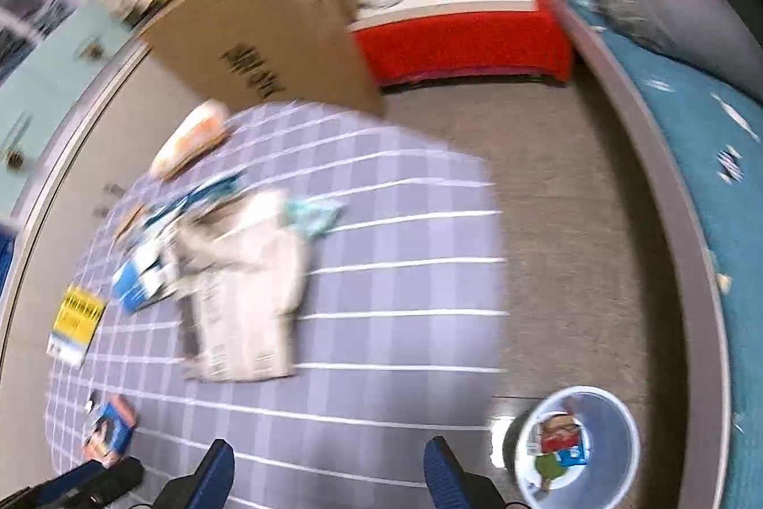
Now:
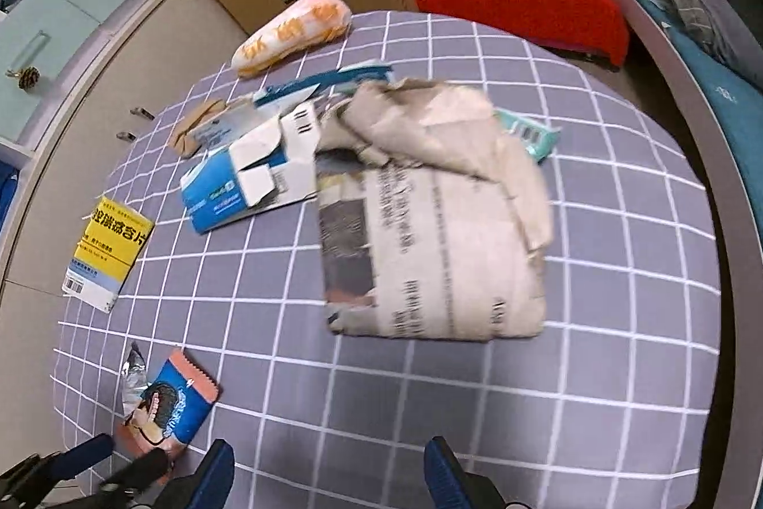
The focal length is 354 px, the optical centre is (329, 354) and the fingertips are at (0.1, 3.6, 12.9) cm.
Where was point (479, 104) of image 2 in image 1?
[272, 205]
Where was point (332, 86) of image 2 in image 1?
[192, 204]
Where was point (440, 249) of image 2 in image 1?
[232, 322]
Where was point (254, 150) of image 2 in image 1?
[147, 258]
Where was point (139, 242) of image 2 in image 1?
[96, 317]
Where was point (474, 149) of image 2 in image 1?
[252, 248]
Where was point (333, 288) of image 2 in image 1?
[186, 351]
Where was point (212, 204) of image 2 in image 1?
[131, 294]
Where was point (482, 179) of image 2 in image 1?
[259, 268]
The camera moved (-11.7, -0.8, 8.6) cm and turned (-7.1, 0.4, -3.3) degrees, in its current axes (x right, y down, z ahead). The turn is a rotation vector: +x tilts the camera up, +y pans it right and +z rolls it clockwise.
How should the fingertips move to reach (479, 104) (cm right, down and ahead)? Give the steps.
In image 1: (272, 205)
Lens distortion: too large to triangulate
Depth ≈ 14.2 cm
Right of the camera ≈ 8.0 cm
Down from the camera ≈ -13.4 cm
Offset = (right, down, depth) - fingertips = (8.0, -13.4, 14.2) - (0.1, 3.6, 12.9) = (7.9, -17.0, 1.3) cm
Would closing now pinch that exact spot? no
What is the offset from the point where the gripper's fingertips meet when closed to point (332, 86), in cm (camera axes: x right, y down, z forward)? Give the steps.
In image 1: (192, 204)
Lens distortion: too large to triangulate
Depth ≈ 17.2 cm
Right of the camera ≈ 0.2 cm
Down from the camera ≈ -16.4 cm
Offset = (right, down, depth) - fingertips = (0.2, -16.4, 17.2) - (0.1, 3.6, 12.9) = (0.1, -20.0, 4.3) cm
Would closing now pinch that exact spot? no
